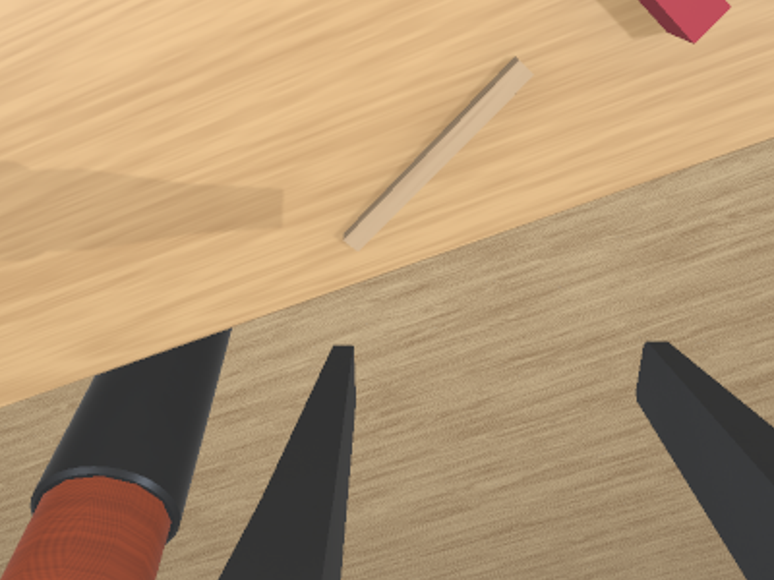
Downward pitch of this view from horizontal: 57 deg
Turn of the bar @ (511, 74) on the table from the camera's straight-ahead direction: 47 deg
